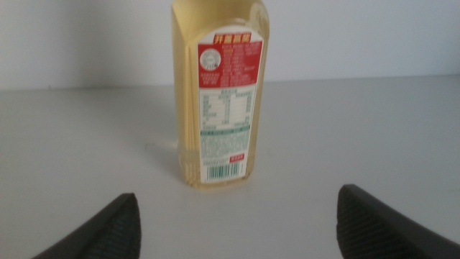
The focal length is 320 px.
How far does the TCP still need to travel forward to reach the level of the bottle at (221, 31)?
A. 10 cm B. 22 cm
A
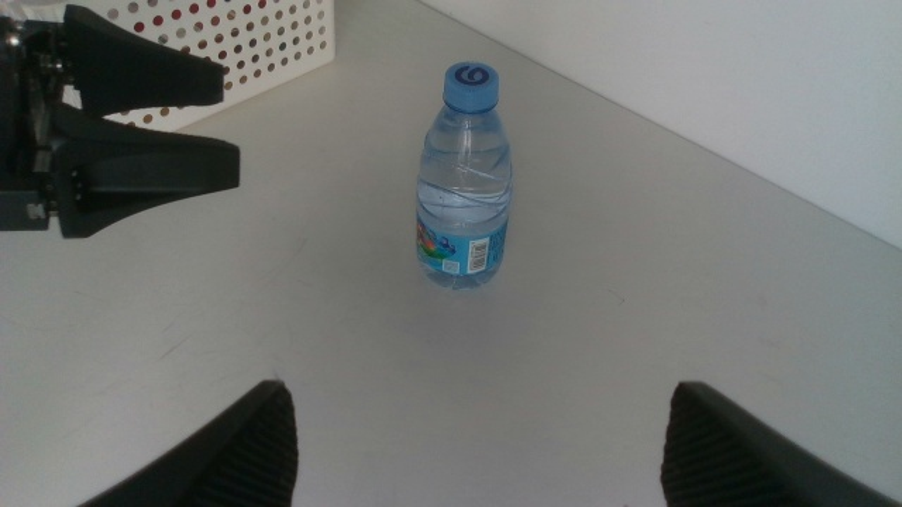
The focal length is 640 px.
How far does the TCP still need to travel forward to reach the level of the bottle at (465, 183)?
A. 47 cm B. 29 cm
B
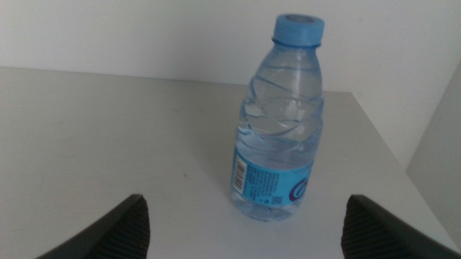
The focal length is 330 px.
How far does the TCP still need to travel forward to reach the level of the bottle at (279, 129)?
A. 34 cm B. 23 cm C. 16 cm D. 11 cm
D
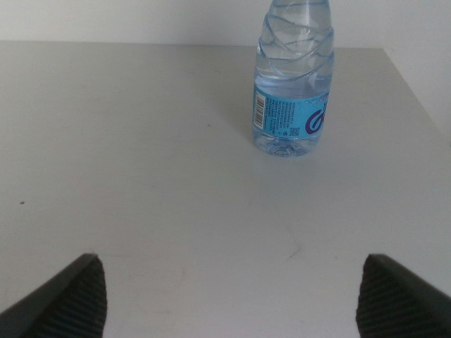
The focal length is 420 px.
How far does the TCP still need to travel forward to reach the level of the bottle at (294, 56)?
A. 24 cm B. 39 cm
A
